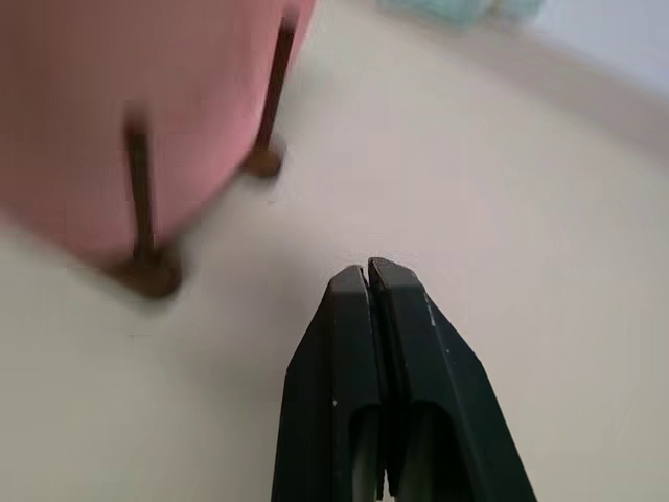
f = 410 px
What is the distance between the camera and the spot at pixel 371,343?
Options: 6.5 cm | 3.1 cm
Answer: 6.5 cm
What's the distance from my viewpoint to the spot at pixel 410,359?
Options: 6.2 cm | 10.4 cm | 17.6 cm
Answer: 6.2 cm
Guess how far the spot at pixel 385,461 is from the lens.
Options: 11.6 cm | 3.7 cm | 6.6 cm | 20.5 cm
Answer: 6.6 cm
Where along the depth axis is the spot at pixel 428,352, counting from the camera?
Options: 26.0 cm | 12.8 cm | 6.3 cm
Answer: 6.3 cm
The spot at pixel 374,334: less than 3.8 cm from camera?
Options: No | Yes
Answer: No
